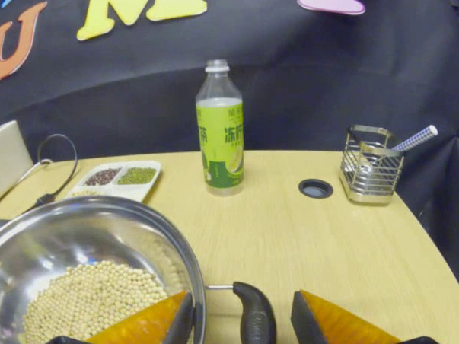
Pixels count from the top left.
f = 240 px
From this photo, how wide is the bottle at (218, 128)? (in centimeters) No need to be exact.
6 centimeters
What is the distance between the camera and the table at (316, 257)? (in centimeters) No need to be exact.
26 centimeters
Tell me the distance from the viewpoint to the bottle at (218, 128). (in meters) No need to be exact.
0.30 meters
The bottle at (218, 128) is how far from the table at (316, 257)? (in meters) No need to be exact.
0.22 meters
